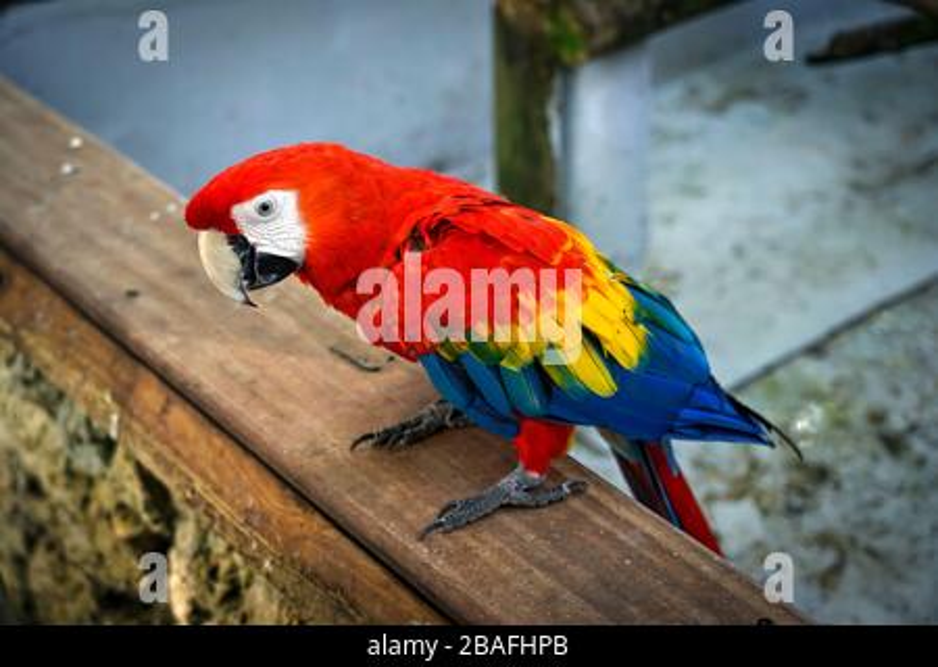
* **the parrot at pixel (476, 355) camera range:** 113.5 centimetres.
